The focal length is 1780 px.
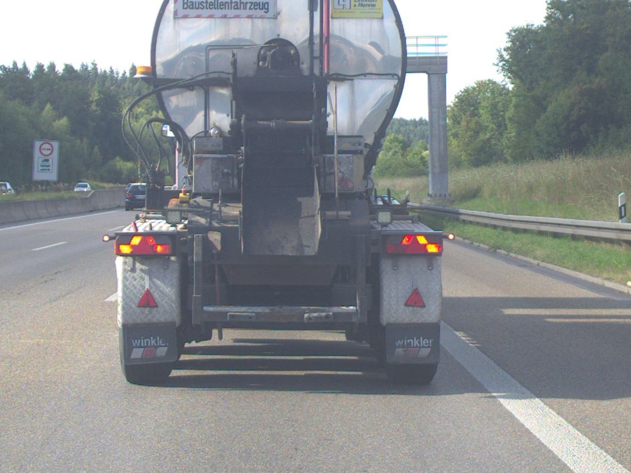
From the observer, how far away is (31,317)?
20456 mm

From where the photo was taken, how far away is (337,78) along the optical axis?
13.7 m

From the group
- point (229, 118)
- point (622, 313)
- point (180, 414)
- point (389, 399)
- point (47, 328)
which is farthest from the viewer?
point (622, 313)

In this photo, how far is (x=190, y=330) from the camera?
1307 centimetres

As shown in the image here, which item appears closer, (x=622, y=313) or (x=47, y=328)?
(x=47, y=328)

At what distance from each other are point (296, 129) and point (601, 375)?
329 centimetres

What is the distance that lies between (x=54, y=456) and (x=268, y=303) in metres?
5.09

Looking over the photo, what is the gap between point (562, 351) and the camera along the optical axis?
16.6m

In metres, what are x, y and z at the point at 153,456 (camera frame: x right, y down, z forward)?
(-0.91, 1.22, 9.95)

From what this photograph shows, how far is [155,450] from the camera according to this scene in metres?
10.2

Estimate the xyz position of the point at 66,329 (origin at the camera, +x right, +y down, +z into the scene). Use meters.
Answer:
(-2.62, 0.97, 18.69)

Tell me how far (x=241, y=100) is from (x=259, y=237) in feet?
4.21

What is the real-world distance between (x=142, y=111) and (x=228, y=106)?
2.61 ft

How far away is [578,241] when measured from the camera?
38.9 m

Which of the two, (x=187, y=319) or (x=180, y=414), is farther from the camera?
(x=187, y=319)

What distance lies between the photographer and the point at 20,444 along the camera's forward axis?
10.3m

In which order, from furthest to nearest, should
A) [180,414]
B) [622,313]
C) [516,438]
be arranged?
[622,313] → [180,414] → [516,438]

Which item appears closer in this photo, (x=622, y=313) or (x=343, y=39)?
(x=343, y=39)

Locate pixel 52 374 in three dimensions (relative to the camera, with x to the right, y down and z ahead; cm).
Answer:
(-213, 110, 1436)

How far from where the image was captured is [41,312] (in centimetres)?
2105

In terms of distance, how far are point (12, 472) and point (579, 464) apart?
310 centimetres

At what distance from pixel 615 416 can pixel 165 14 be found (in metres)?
4.44

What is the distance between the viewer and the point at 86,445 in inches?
410
